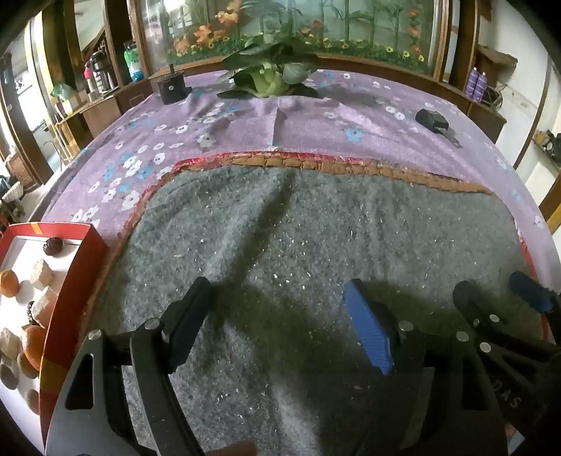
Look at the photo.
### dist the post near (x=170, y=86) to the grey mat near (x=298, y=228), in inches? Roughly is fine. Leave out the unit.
17

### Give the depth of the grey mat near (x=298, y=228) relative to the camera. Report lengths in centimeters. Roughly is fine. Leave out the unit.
14

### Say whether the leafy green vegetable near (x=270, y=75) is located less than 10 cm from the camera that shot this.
No

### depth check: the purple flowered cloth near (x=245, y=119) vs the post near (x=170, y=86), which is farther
post

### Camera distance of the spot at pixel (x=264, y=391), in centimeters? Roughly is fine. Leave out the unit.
8

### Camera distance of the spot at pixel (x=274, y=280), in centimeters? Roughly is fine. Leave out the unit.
12

